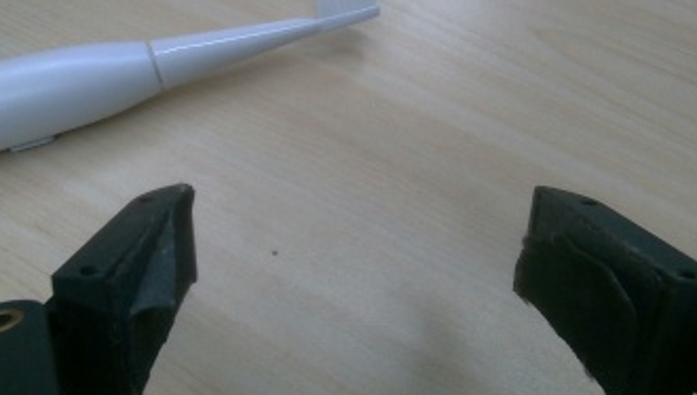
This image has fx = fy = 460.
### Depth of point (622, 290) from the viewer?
approx. 7.4cm

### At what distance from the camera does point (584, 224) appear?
approx. 8.2cm

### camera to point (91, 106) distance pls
approx. 13.4cm

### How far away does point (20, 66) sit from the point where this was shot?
approx. 12.7cm

